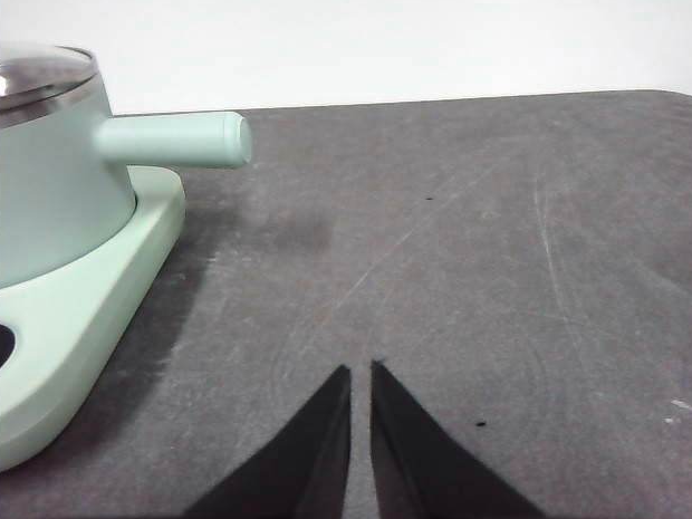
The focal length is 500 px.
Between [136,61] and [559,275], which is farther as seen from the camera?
[136,61]

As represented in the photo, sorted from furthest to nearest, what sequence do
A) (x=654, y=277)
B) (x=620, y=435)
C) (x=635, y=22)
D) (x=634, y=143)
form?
(x=635, y=22) → (x=634, y=143) → (x=654, y=277) → (x=620, y=435)

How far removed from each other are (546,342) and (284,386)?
0.153m

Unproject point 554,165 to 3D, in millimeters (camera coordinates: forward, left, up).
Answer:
(494, -206, 93)

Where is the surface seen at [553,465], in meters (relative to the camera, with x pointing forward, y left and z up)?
(0.226, -0.094, -0.094)

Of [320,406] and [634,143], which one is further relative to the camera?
[634,143]

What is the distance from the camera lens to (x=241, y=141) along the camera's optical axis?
0.275 m

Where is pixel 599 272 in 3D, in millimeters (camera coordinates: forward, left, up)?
(344, -175, -9)

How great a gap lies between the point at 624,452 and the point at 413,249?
19.5 cm

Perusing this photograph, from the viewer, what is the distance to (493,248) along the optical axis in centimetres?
37.7

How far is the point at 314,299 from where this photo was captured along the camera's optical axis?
337 mm

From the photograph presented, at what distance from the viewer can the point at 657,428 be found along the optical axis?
23.9 cm

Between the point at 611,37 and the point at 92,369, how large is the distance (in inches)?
27.55

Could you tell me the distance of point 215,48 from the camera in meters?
0.658

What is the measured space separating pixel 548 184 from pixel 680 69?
38.0 centimetres

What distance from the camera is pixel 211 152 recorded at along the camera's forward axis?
0.872 feet

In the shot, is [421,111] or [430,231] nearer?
[430,231]

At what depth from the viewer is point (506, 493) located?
0.070m

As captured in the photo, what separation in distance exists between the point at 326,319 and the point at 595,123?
0.456 meters

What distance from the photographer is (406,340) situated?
0.980 feet

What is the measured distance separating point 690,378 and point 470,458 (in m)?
0.247

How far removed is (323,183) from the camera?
0.487 metres

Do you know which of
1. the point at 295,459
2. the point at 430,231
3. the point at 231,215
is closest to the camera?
the point at 295,459
